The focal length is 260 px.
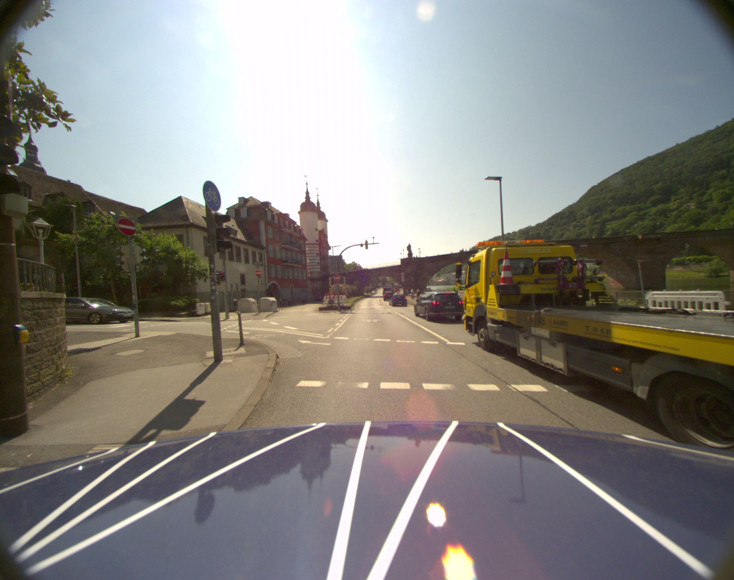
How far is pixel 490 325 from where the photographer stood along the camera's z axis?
6.52 meters

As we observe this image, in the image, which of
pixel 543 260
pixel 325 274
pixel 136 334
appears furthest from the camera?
pixel 325 274

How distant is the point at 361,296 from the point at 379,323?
49.0m

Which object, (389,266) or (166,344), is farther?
(389,266)

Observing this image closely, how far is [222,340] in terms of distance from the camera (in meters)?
9.28

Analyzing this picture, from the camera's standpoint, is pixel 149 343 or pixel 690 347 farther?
pixel 149 343

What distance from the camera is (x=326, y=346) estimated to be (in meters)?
7.90

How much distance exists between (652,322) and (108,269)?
2731cm

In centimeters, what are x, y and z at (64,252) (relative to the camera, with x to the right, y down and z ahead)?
(-2312, -309, 1963)

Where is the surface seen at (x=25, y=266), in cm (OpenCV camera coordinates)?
(-651, -50, 490)

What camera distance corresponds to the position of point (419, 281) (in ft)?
218

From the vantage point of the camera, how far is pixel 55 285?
15.3 ft

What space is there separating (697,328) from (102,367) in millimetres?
10704

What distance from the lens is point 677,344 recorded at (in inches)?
108

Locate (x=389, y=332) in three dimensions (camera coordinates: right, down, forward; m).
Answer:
(0.85, 1.59, 10.32)

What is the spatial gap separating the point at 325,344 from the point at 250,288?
35.6 meters

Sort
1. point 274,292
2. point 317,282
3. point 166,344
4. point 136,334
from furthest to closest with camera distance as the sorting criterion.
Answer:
point 317,282, point 274,292, point 136,334, point 166,344

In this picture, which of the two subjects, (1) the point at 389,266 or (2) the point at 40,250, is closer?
(2) the point at 40,250

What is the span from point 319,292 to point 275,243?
22310 millimetres

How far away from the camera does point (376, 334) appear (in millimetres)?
9785

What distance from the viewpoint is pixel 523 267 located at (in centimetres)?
519

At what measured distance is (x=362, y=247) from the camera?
24524 mm

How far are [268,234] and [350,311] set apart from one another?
31.5 metres
